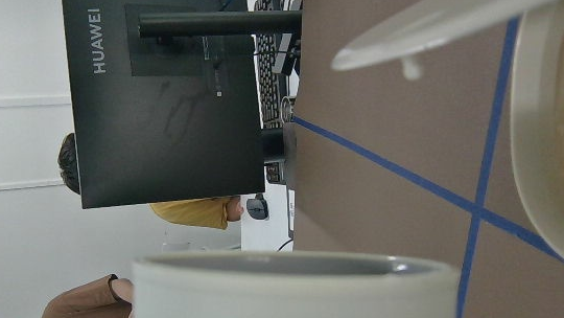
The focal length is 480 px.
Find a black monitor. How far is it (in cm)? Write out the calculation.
Position in the image: (166, 97)
Edges: (70, 85), (254, 68)
Size in the image = √((254 - 70)² + (85 - 68)²) = 185 px
Actual size ≈ 31.5 cm
Depth = focal length × actual size / size in the image = 480 × 31.5 / 185 = 81.7 cm
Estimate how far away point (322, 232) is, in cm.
73.2
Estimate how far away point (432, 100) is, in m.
0.455
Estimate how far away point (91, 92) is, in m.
0.776
